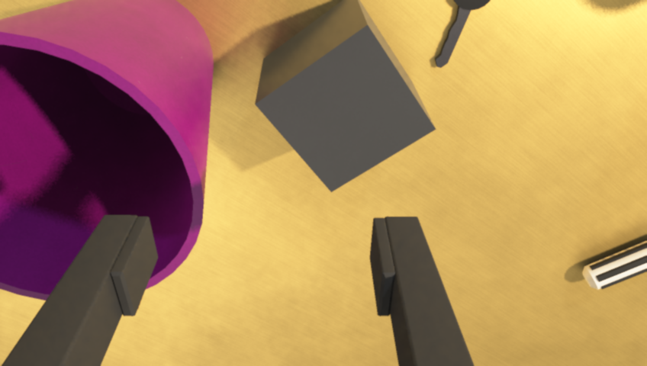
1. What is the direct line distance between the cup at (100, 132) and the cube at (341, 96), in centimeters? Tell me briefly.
Roughly 11.2 centimetres.
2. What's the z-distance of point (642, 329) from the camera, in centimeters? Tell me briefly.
Around 35.2 centimetres.
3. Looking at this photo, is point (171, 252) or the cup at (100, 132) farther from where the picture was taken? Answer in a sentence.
The more distant is the cup at (100, 132).
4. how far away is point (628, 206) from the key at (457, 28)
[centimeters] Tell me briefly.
About 16.0 centimetres apart.
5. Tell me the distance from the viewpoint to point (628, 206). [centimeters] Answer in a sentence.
Its depth is about 28.8 centimetres.
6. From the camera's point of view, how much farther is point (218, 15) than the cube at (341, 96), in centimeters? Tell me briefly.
3.2 centimetres behind.
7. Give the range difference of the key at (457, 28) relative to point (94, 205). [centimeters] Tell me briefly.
By about 3.3 centimetres.
